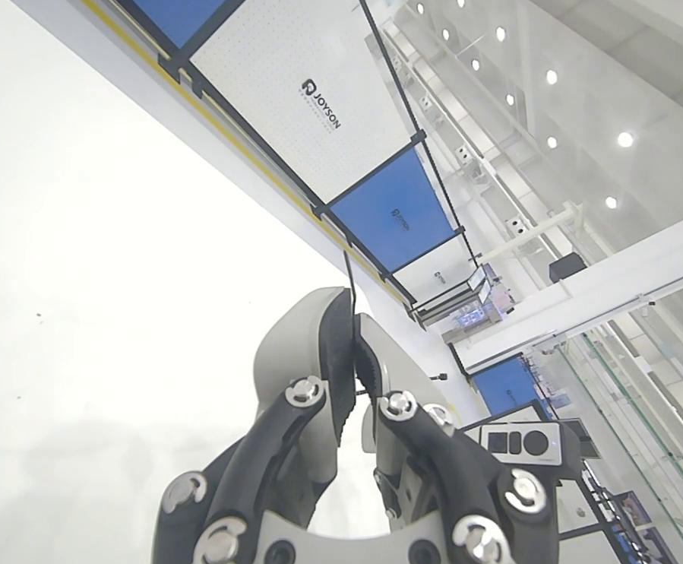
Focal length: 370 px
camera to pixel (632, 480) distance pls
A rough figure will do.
378 centimeters or so.

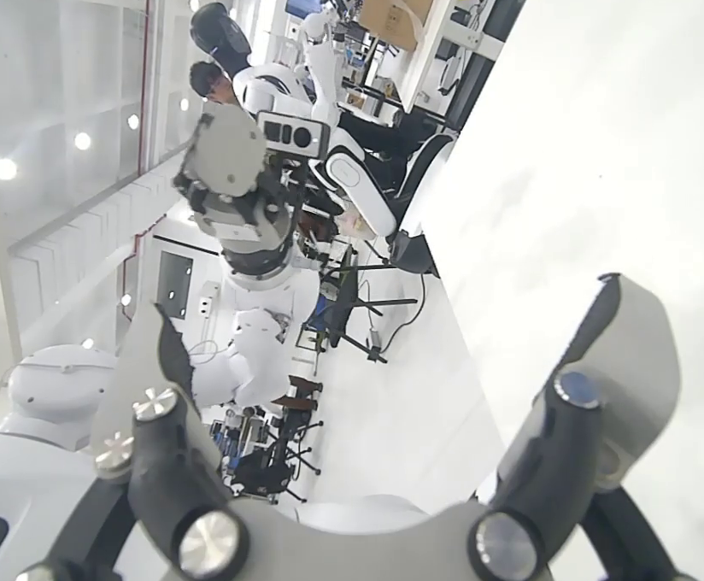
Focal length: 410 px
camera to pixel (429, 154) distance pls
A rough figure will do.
188 centimeters or so.

